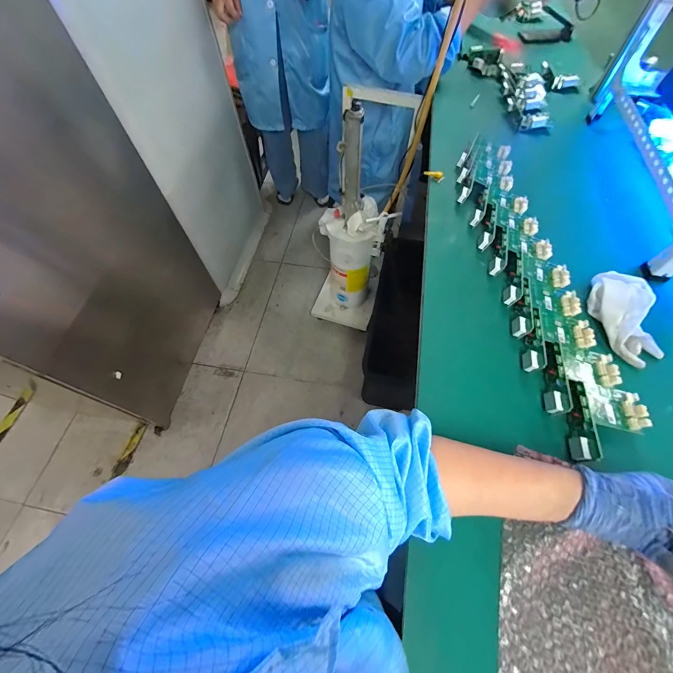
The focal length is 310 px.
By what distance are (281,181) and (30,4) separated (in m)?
1.283

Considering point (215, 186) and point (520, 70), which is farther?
point (215, 186)

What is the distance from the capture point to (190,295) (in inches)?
44.19

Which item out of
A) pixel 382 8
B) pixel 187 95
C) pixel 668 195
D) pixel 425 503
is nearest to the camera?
pixel 425 503

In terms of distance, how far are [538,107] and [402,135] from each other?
494 mm

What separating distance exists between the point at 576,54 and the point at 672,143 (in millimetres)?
497

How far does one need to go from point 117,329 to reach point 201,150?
2.645ft

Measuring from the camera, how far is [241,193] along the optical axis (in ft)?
4.920

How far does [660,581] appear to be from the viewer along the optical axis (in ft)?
1.047

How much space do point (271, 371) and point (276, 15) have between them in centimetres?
127.0

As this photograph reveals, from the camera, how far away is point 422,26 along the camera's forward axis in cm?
78.3

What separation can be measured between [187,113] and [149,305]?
2.457ft

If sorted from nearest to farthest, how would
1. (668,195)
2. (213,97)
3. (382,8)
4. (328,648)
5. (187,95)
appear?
(328,648)
(668,195)
(382,8)
(187,95)
(213,97)

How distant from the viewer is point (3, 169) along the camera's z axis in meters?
0.531

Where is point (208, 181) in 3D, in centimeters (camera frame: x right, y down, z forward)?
(-54.3, -65.4, 130.1)

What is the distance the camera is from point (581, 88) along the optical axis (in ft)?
2.755

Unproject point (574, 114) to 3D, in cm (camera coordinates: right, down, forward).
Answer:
(61.1, -56.9, 78.9)

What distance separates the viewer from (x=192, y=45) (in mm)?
1059

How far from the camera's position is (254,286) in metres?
1.487

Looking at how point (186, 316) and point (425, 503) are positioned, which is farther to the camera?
point (186, 316)

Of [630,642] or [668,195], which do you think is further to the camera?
[668,195]

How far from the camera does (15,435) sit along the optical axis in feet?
3.795

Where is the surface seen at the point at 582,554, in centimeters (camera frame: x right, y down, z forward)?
(27.0, 23.9, 33.8)
